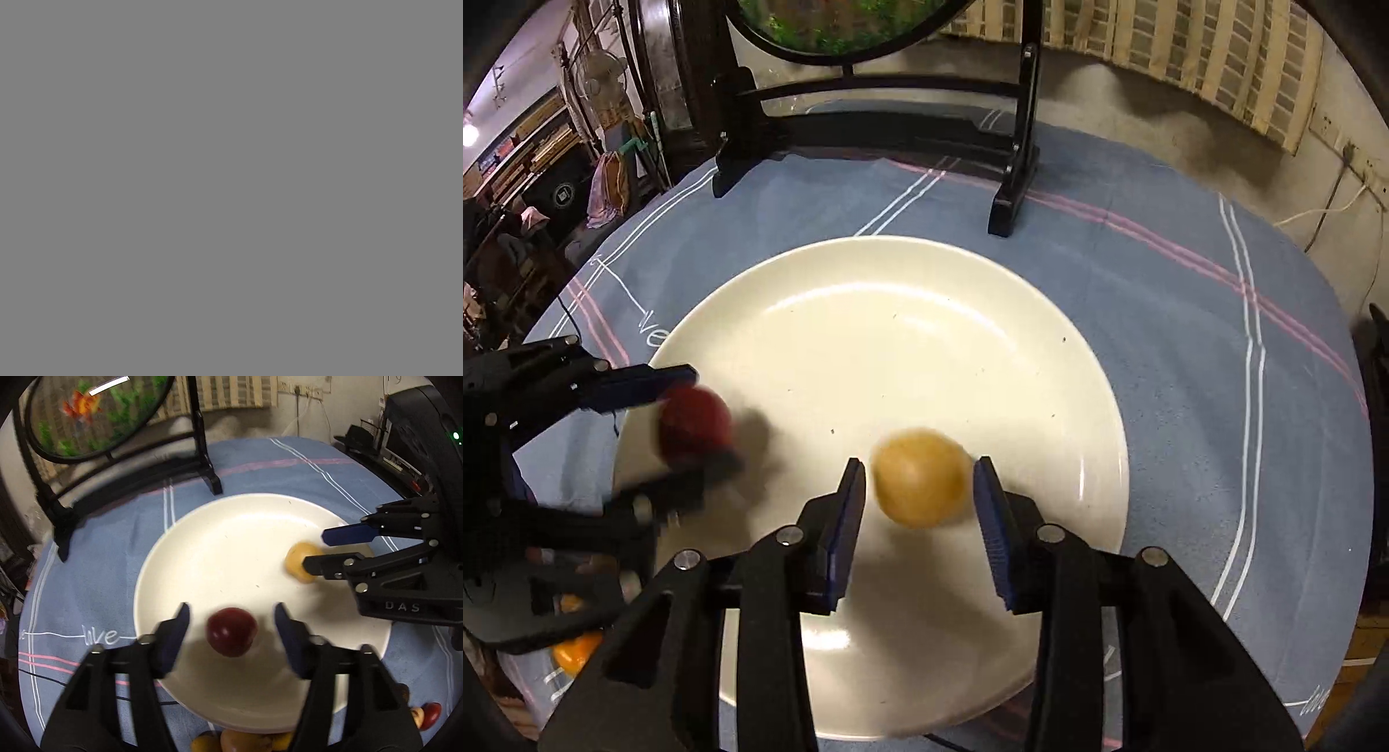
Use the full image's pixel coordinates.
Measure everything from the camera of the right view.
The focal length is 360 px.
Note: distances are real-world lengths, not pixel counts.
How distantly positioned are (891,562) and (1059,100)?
3.165ft

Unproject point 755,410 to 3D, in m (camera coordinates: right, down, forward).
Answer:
(-0.091, 0.018, 0.180)

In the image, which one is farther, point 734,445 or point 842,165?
point 842,165

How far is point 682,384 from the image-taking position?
13.8cm

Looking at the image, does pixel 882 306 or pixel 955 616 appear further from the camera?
pixel 882 306

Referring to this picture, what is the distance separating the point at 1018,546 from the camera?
74 millimetres

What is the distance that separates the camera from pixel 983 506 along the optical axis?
0.101 meters

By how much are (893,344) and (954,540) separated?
0.107 metres

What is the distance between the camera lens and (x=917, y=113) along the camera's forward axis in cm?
26.5

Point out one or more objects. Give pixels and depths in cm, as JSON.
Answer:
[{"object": "yellow fruit", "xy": [921, 477], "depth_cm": 12.4}]

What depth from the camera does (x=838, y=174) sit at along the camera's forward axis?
1.024ft

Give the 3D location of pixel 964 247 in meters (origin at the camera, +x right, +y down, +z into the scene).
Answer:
(0.031, -0.097, 0.250)

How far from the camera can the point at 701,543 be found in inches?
5.58

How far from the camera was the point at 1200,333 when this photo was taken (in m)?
0.181

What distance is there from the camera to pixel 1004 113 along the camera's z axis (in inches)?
14.51

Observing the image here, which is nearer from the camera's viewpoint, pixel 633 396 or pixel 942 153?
pixel 633 396

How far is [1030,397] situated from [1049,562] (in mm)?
104

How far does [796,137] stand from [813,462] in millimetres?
368
